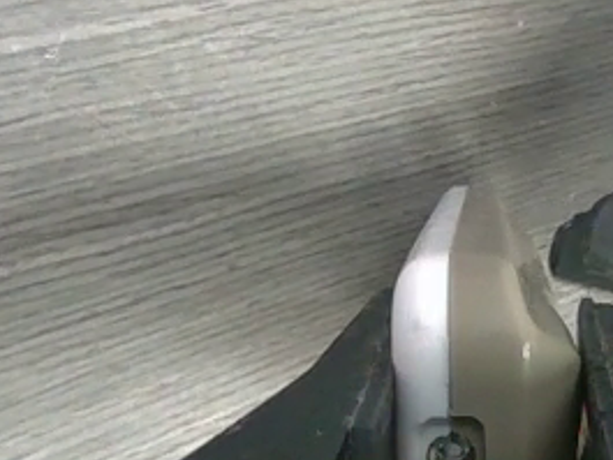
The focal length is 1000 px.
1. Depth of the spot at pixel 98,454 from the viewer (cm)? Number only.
19.2
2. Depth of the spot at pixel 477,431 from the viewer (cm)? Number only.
10.5
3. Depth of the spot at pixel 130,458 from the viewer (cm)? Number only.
19.6
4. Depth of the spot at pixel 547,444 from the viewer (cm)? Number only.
10.6
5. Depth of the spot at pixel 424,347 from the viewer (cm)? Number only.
10.6
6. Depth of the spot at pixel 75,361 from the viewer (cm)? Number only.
18.7
